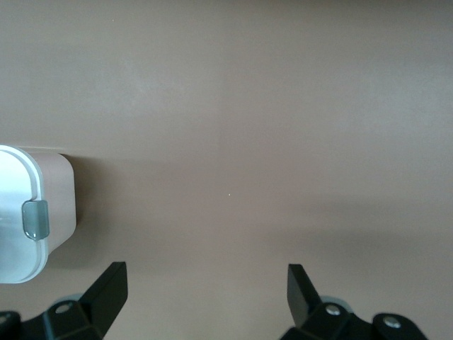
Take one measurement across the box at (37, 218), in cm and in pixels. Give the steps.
Physical span ≈ 20.8 cm
Opposite edges: (37, 153), (37, 273)
Apparent span = 273 - 153 = 120 px
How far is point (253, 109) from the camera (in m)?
0.554
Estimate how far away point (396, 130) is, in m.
0.548
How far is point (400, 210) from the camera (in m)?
0.568
